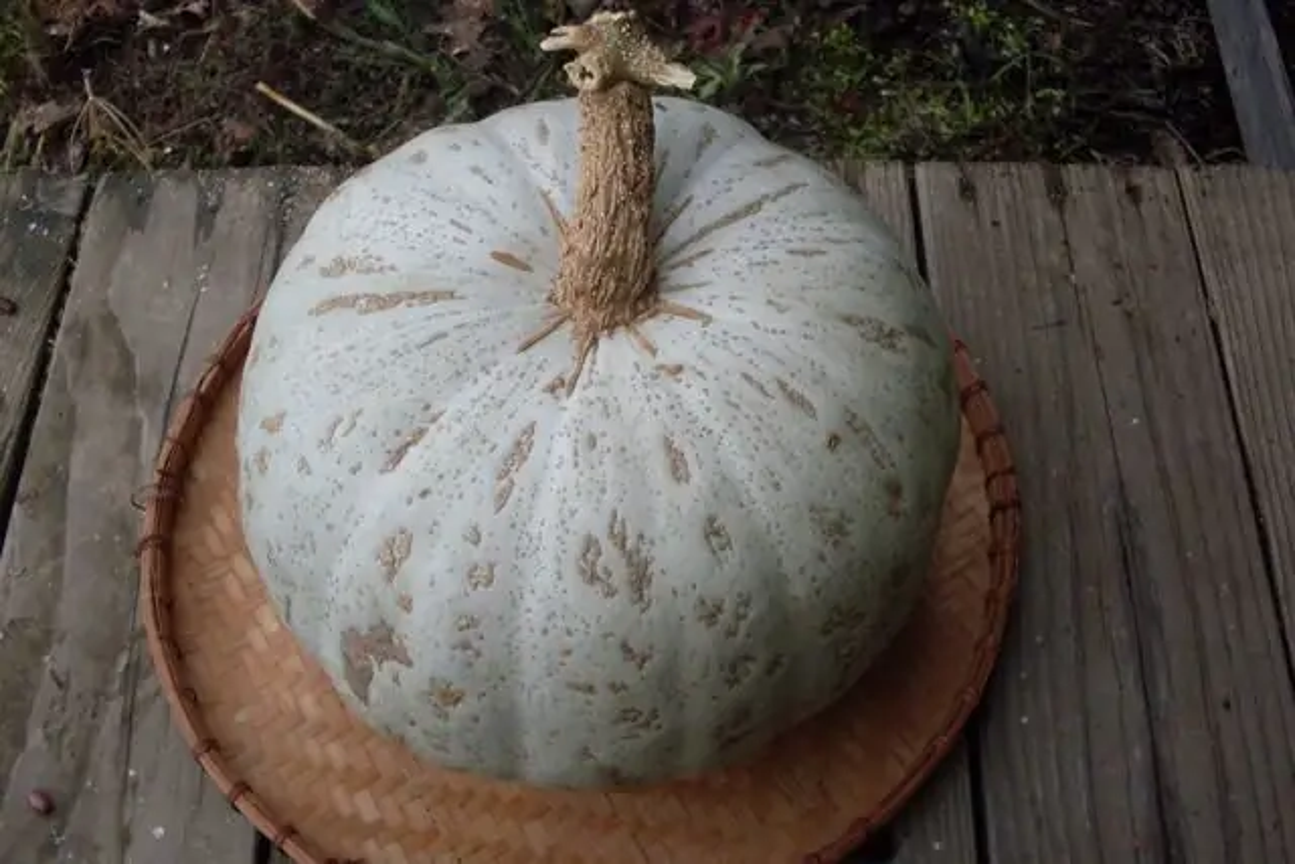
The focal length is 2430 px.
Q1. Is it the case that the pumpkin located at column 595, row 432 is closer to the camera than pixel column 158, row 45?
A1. Yes.

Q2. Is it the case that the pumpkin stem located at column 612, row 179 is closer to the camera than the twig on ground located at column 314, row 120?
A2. Yes.

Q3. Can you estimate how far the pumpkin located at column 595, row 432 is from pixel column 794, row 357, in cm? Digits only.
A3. 8.6

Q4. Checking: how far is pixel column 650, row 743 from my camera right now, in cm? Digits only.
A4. 96.4

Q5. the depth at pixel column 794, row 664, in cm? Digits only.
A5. 97.2

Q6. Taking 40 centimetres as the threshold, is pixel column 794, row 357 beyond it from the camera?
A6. Yes.

